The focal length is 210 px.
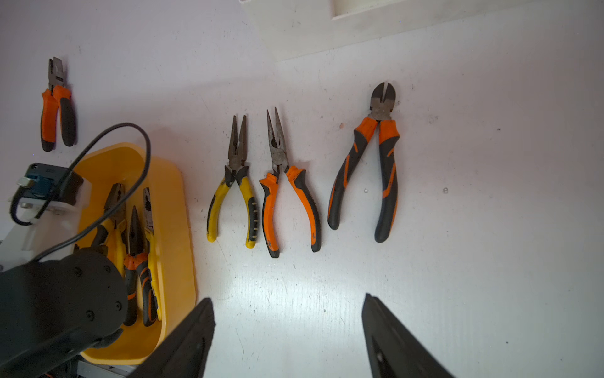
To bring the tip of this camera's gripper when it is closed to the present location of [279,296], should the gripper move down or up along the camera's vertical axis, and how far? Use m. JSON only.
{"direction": "down", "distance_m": 0.076}

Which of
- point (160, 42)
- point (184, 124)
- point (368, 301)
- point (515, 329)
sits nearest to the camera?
point (368, 301)

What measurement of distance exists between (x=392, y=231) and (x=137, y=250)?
1.170ft

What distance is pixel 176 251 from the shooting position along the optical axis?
0.895 ft

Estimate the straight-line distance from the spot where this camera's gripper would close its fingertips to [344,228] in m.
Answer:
0.165

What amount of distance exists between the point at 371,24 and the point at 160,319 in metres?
0.436

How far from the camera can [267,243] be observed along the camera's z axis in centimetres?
25.6

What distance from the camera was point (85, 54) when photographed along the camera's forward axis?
0.394 meters

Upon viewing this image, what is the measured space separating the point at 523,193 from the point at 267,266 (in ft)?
0.924

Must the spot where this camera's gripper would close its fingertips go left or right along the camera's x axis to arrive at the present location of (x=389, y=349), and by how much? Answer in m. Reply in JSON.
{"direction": "right", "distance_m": 0.032}

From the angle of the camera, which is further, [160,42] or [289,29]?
[160,42]

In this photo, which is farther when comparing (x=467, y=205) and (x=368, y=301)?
(x=467, y=205)

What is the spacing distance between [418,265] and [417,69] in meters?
0.201

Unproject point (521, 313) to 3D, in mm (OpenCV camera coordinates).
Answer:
(218, 111, 202)

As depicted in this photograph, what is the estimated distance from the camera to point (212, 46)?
316 millimetres

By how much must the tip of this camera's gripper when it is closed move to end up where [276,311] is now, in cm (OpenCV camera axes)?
(-2.2, 9.3, 17.1)

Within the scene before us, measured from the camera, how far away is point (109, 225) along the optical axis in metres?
0.325

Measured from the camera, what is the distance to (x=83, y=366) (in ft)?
1.153

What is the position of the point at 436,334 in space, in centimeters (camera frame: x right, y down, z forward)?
(14.9, 14.1, 22.0)

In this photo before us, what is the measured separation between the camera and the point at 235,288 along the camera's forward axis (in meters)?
0.284

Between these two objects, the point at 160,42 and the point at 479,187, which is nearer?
the point at 479,187

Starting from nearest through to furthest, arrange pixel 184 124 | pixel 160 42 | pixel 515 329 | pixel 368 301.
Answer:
pixel 368 301 → pixel 515 329 → pixel 184 124 → pixel 160 42

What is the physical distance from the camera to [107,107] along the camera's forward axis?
37.0cm

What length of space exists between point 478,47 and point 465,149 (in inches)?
4.01

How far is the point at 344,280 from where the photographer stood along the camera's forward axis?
9.71 inches

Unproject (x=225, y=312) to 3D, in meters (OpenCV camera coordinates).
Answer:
(-0.092, 0.156, 0.286)

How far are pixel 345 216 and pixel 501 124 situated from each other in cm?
17.8
